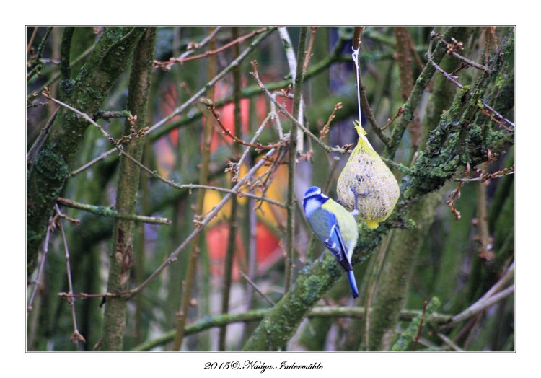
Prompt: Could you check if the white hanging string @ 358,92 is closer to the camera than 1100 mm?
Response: yes

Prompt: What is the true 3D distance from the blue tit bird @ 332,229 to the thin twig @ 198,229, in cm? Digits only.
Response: 15.4

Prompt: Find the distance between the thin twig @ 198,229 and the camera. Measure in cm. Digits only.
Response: 90.1

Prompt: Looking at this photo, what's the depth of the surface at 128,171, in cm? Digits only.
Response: 97.0

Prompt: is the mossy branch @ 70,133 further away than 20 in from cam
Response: yes

